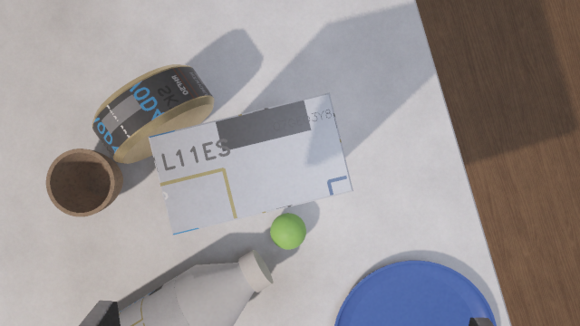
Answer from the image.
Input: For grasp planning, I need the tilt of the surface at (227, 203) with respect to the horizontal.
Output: 0 deg
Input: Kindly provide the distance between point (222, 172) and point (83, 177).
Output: 205 mm
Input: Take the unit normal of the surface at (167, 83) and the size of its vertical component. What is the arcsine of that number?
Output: 54 deg
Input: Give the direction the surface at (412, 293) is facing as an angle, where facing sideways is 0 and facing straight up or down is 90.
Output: 90 deg
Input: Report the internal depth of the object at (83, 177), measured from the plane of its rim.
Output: 38 mm
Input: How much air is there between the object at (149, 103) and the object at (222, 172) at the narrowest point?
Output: 19 mm
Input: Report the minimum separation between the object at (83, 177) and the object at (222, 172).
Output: 69 mm
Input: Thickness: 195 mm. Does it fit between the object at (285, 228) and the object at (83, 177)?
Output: nope
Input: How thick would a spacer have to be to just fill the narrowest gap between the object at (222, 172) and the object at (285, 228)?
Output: 20 mm
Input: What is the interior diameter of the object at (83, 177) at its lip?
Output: 45 mm
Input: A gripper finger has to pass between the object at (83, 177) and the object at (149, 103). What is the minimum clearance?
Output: 9 mm
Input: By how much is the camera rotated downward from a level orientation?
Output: 89 deg
